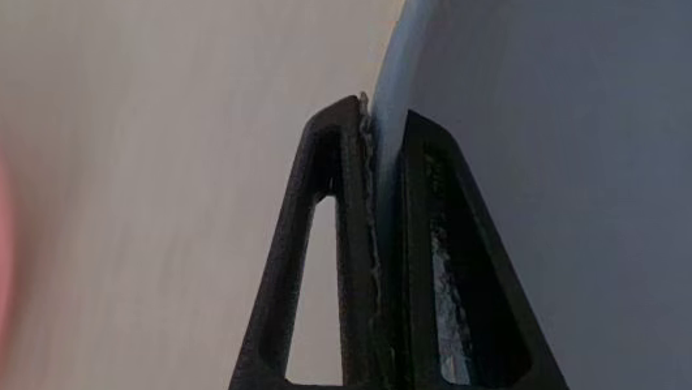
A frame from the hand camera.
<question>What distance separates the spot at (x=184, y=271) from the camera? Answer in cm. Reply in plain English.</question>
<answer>The spot at (x=184, y=271) has a depth from the camera of 28.2 cm.</answer>
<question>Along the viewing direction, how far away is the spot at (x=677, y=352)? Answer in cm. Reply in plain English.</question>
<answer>The range from the camera to the spot at (x=677, y=352) is 19.3 cm.</answer>
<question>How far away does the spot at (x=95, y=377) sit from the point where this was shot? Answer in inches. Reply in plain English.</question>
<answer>The distance from the camera to the spot at (x=95, y=377) is 10.6 in.</answer>
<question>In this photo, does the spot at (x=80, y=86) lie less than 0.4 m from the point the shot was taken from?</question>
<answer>Yes.</answer>
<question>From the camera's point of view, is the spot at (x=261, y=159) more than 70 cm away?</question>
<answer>No.</answer>
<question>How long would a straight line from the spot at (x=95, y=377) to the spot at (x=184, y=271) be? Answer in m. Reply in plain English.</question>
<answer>The segment joining the spot at (x=95, y=377) and the spot at (x=184, y=271) has a length of 0.044 m.</answer>
